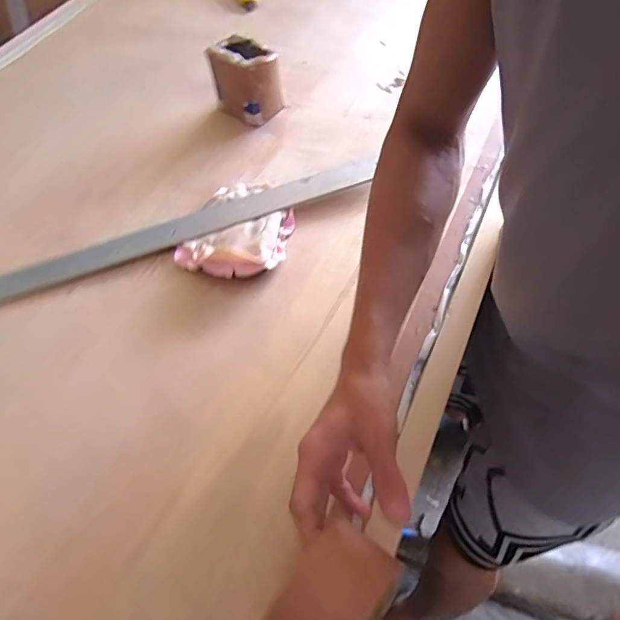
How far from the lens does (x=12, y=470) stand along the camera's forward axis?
419mm

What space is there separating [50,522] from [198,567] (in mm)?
137

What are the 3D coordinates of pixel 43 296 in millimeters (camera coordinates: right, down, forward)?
(-303, -15, 522)

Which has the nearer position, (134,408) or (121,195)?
(134,408)

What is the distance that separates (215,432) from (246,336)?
0.102 meters

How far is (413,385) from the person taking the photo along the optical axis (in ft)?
1.450

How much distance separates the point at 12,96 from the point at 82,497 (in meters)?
0.695

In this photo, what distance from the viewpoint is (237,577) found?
0.367 meters

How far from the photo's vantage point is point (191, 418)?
439 millimetres

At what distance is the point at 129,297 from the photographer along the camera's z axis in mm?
522

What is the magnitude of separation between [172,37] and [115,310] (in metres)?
0.644

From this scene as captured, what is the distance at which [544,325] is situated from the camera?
383 mm

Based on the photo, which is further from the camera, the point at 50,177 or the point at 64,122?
the point at 64,122

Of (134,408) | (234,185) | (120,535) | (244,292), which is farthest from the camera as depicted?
(234,185)

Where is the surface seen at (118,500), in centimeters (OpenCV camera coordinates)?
(-16.9, 16.7, 40.4)

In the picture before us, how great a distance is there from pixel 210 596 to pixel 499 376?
36.2cm

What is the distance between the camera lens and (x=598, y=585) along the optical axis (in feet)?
3.299

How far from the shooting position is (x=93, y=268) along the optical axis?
54.5 centimetres

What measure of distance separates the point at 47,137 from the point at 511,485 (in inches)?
31.35

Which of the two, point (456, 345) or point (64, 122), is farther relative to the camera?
point (64, 122)

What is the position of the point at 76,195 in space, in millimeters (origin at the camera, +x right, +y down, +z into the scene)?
(-315, -155, 619)

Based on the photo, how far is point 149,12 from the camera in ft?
3.011

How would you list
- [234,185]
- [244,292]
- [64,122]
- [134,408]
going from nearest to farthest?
[134,408] → [244,292] → [234,185] → [64,122]
